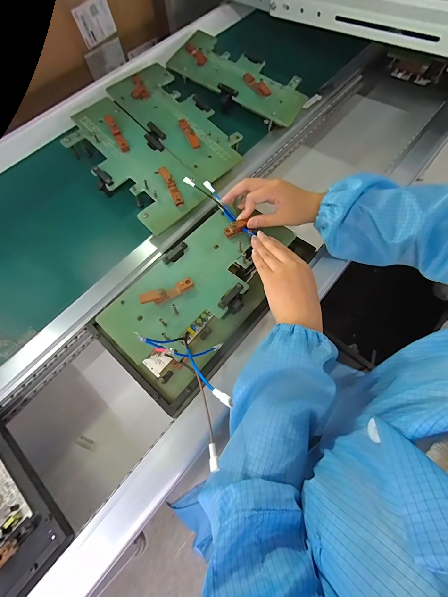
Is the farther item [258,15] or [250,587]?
[258,15]

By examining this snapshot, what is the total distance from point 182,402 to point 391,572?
258 mm

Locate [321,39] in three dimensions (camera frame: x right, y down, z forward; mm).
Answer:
(210, -559, 567)

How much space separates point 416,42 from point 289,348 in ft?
2.008

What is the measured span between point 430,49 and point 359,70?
0.206 metres

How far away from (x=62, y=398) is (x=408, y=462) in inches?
20.28

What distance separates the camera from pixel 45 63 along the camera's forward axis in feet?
2.141

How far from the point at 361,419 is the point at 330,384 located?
0.132 ft

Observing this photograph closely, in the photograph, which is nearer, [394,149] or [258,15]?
[258,15]

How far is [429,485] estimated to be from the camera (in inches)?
6.02

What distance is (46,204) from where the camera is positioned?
47.5cm

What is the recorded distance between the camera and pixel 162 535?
0.891 m

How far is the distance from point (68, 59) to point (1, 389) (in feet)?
2.638

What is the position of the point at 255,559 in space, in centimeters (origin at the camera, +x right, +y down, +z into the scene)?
(2.4, 20.0, 20.1)

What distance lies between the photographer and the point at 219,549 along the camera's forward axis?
0.652 feet

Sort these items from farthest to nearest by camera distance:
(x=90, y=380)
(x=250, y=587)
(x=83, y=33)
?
1. (x=83, y=33)
2. (x=90, y=380)
3. (x=250, y=587)

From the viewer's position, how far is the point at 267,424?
0.837ft

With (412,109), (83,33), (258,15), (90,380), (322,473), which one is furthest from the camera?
(412,109)

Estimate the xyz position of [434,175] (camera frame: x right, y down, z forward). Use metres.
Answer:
(1.316, -0.770, 1.645)

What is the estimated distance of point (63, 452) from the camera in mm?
428

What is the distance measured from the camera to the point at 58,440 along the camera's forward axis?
1.432 feet

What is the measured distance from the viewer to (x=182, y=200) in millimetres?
449

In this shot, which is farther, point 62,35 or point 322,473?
point 62,35
